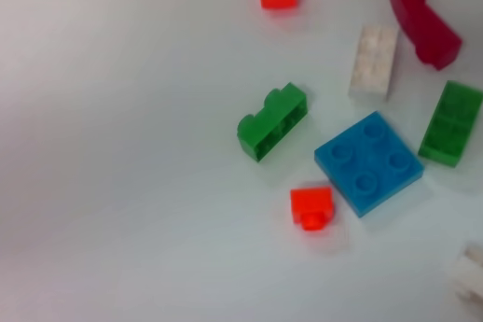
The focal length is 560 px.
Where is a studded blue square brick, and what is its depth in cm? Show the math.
Pixel: (370, 162)
Endpoints: (345, 131), (393, 195)
Span in pixels = √((393 − 345)² + (195 − 131)²) = 80 px
Actual span ≈ 3.1 cm
Depth = focal length × actual span / span in pixels = 560 × 3.1 / 80 = 21.7 cm
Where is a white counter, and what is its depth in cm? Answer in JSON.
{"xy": [133, 287], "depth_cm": 21.2}
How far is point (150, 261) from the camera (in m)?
0.21
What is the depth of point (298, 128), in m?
0.23
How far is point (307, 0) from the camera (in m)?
0.25
